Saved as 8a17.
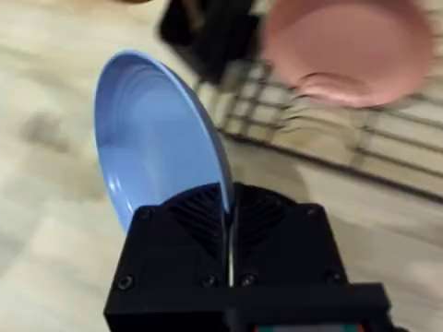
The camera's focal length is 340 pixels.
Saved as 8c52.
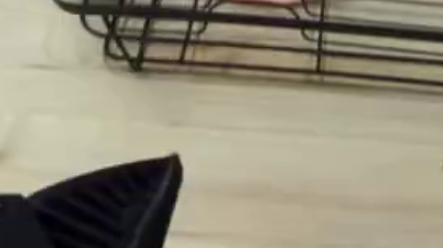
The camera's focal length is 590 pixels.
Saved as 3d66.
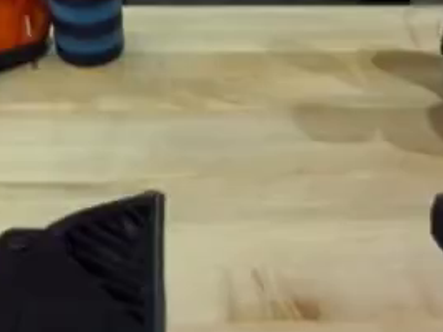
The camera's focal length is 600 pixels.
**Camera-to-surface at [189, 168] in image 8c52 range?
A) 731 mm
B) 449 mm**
B

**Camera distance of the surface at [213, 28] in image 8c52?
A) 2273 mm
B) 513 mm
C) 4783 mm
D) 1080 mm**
B

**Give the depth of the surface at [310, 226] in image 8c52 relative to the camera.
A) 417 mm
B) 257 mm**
A

